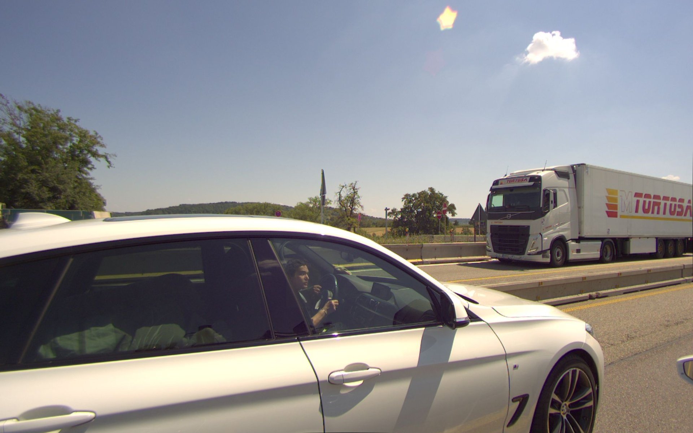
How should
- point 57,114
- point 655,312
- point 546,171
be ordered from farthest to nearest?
point 57,114, point 546,171, point 655,312

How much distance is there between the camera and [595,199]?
50.0 feet

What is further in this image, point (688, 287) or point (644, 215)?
point (644, 215)

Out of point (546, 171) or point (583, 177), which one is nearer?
point (546, 171)

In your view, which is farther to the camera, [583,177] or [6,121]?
[6,121]

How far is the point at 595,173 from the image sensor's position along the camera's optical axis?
15226 millimetres

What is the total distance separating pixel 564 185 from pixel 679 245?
12341 mm

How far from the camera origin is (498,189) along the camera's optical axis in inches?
595

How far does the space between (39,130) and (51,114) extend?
3.66 metres

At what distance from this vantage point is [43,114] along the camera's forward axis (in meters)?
39.4

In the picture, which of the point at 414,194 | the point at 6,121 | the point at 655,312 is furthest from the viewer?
the point at 414,194

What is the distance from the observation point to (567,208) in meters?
14.2

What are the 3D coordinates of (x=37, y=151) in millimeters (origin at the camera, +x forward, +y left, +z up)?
(36305, 31830, 6656)

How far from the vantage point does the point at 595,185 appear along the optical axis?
15197mm

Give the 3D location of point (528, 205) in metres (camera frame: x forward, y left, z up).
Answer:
(13.92, -7.02, 0.50)

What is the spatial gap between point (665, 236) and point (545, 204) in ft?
38.1

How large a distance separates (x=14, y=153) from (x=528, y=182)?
47138mm

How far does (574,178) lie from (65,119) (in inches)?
2103

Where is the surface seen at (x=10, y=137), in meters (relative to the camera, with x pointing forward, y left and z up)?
(36.58, 34.87, 8.08)

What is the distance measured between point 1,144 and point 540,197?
4662 cm

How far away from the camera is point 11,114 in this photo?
1508 inches

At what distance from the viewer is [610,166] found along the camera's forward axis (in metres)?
15.9

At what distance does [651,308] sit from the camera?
20.5 ft
